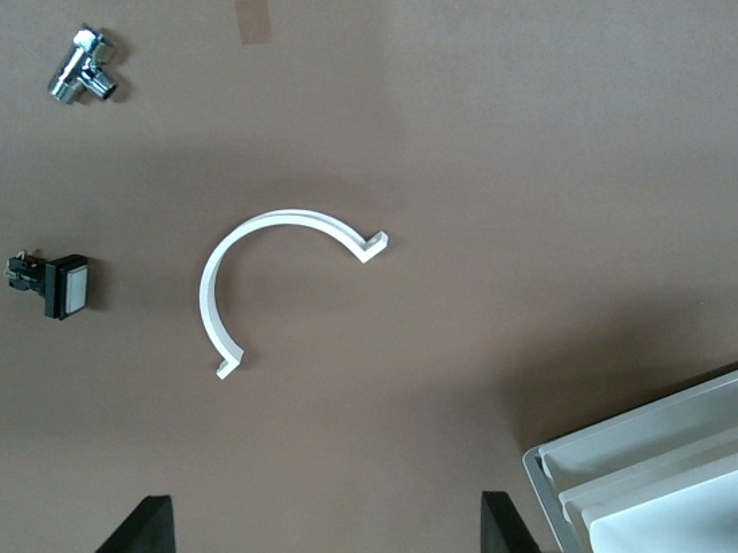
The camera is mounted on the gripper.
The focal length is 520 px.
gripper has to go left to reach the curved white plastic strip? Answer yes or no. Yes
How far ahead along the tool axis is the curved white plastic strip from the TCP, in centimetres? About 26.8 centimeters.
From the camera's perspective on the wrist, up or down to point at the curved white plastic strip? Up, in its own frame.
